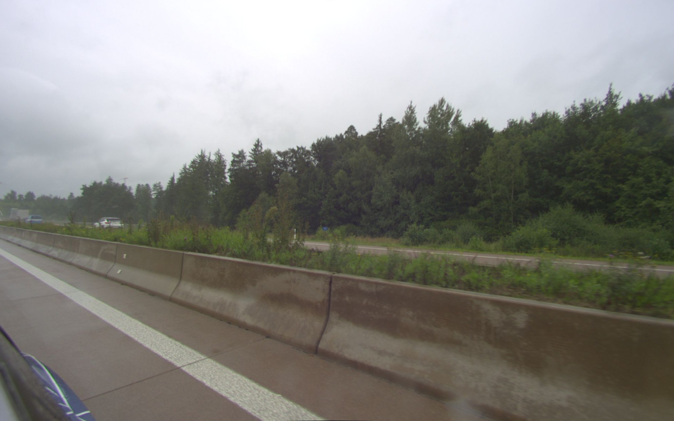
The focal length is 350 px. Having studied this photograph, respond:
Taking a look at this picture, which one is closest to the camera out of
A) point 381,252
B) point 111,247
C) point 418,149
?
point 381,252

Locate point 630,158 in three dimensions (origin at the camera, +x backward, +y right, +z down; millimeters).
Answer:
(-33767, 28859, -4758)

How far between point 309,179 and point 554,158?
4032 cm

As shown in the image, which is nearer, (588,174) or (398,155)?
(588,174)

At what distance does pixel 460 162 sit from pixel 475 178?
4.32 meters

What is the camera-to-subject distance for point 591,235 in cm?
2486

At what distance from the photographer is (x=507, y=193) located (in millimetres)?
37107

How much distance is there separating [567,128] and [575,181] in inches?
255

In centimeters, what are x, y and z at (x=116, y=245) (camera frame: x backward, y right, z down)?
(-863, -531, 86)

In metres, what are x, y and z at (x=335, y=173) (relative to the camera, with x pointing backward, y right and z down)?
(-63.02, 0.57, -6.21)

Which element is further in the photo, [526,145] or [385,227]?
[385,227]

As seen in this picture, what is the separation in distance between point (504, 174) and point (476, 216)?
606cm

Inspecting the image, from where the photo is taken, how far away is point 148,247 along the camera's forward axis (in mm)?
8092

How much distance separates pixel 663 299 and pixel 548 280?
2.64ft

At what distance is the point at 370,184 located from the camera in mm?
55923

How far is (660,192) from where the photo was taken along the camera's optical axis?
99.9ft

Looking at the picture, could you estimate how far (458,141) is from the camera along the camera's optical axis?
145 feet

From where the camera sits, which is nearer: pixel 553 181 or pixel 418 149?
pixel 553 181

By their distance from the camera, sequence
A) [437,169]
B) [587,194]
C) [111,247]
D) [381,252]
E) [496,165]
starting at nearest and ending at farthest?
[381,252], [111,247], [587,194], [496,165], [437,169]

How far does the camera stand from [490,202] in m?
38.7

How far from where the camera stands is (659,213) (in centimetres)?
3054

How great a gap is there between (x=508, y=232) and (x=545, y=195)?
6343 mm

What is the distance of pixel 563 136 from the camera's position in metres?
38.7
